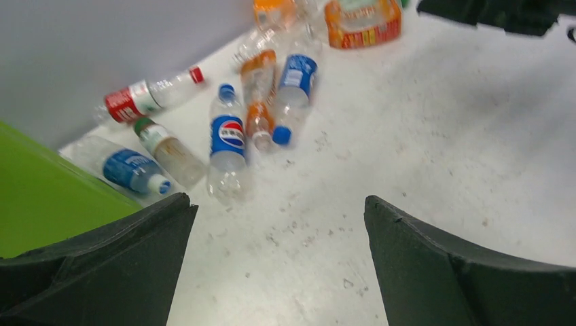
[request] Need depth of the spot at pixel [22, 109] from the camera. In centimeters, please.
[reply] 53.3 cm
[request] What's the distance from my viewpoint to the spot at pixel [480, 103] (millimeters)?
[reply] 476 mm
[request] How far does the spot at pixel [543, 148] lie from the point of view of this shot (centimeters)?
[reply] 42.4 cm
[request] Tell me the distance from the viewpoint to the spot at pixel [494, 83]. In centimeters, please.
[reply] 48.8 cm
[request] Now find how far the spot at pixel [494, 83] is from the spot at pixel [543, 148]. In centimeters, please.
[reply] 13.2 cm
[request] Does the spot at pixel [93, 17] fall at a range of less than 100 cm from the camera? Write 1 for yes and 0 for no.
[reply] 1
